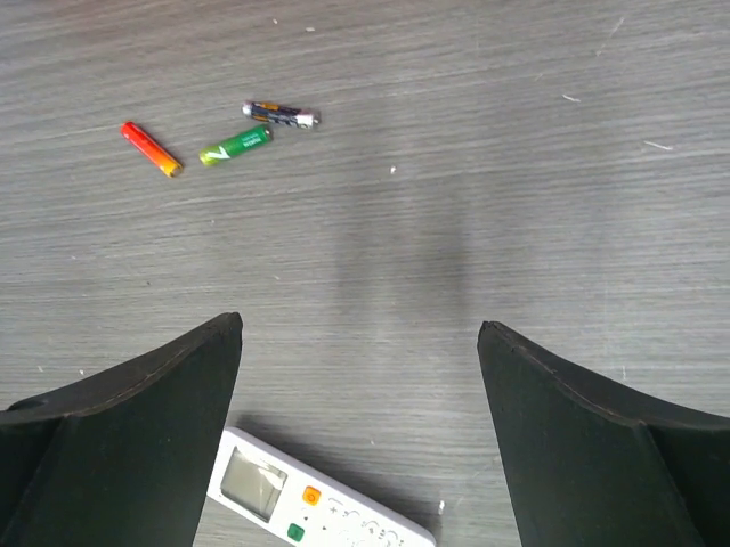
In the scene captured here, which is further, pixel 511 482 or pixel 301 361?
pixel 301 361

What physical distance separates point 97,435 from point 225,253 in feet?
0.674

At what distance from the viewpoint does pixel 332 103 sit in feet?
0.804

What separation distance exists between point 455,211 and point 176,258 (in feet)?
0.561

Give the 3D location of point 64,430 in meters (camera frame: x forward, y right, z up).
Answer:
(0.063, -0.043, -0.022)

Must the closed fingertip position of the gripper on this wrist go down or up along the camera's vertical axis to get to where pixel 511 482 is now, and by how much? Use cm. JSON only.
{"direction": "down", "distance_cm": 3.7}

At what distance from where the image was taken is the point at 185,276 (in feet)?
0.903

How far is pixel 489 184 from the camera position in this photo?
23.2cm

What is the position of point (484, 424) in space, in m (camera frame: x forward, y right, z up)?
(0.245, 0.065, -0.083)

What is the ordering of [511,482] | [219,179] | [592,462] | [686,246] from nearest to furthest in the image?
[592,462] < [511,482] < [686,246] < [219,179]

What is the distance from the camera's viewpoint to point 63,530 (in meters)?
0.068

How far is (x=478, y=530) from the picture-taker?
251 millimetres

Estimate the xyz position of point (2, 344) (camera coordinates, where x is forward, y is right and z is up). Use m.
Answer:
(0.311, -0.256, -0.050)

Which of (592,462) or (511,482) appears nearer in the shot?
(592,462)

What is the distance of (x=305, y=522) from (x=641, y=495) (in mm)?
227

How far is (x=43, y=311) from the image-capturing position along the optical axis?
301 millimetres

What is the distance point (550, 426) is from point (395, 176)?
0.173 meters

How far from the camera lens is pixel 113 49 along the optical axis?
27.0 cm

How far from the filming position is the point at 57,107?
283 mm

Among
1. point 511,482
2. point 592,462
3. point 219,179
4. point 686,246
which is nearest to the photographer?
point 592,462

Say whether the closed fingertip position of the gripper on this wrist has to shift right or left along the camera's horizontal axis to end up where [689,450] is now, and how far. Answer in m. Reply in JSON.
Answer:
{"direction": "right", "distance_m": 0.042}

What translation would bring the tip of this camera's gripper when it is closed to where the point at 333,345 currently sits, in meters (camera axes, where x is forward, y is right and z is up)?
(0.110, -0.016, -0.024)

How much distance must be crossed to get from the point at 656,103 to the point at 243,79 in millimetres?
216

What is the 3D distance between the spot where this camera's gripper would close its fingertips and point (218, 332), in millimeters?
45

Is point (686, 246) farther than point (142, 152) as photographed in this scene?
No

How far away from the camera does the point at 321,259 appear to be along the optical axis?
255mm
